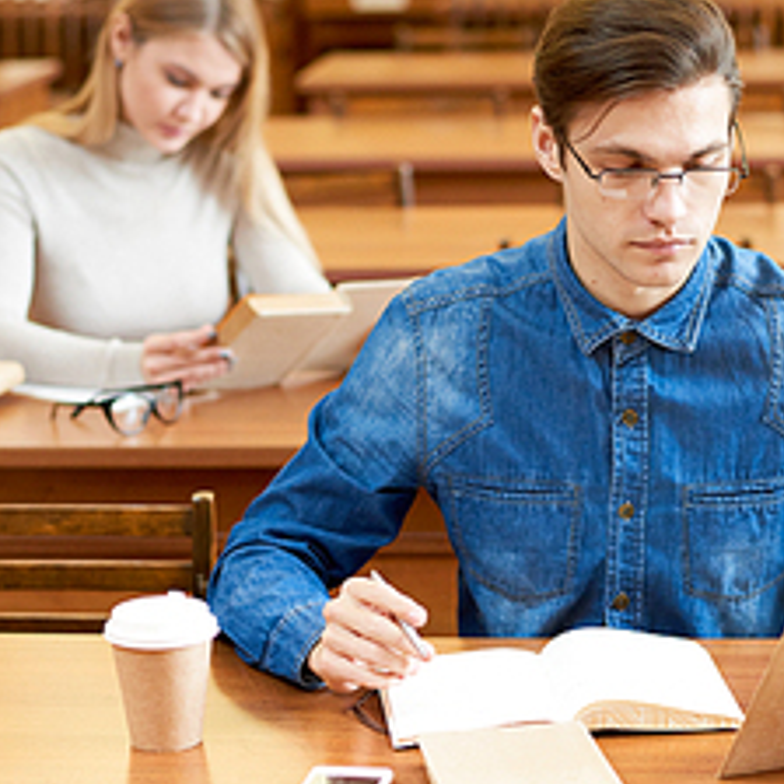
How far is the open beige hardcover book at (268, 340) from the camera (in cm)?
268.6
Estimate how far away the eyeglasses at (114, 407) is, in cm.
277.2
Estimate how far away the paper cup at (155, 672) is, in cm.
154.1
